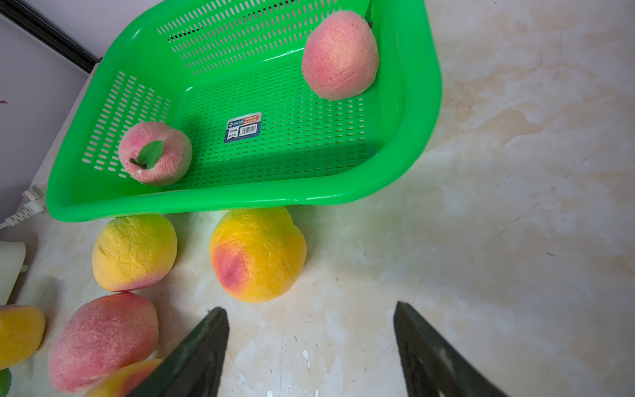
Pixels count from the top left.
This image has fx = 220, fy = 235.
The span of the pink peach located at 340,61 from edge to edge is 7.5 cm.
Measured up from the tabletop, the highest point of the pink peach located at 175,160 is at 6.9 cm.
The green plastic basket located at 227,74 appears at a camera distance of 34.1 cm.
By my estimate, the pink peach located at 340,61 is 20.6 cm from the camera.
